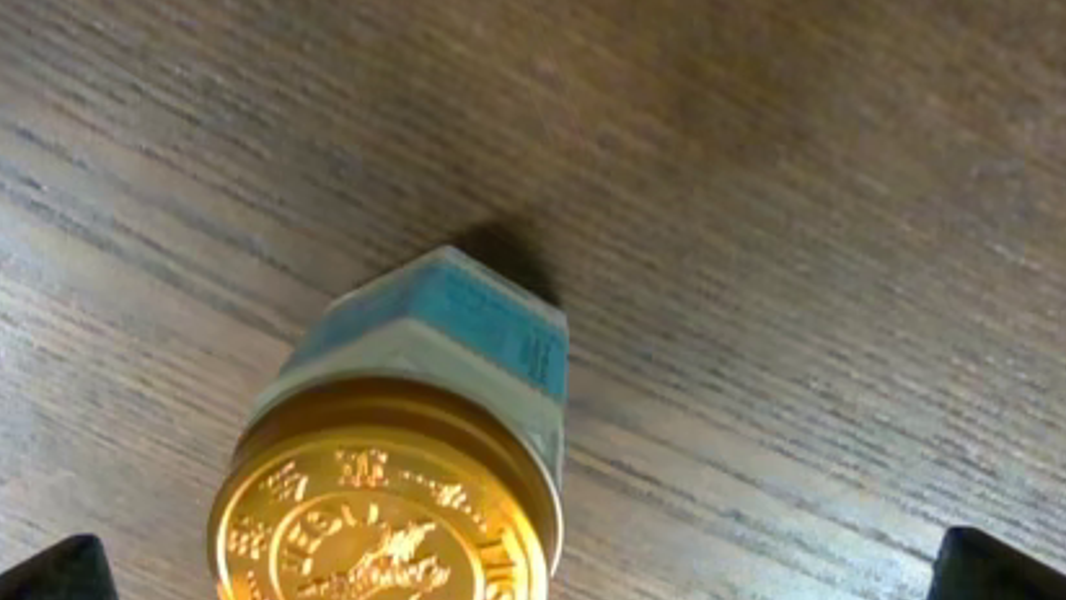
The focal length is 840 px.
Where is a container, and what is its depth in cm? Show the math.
Pixel: (386, 510)
Edges: (248, 429), (560, 513)
Apparent size = sqrt((560 - 248)^2 + (513 - 429)^2) = 323 px
Physical size ≈ 3.6 cm
Distance = focal length * physical size / apparent size = 840 * 3.6 / 323 = 9.4 cm
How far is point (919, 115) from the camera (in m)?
0.121
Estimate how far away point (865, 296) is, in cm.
13.1
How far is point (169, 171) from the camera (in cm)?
13.3
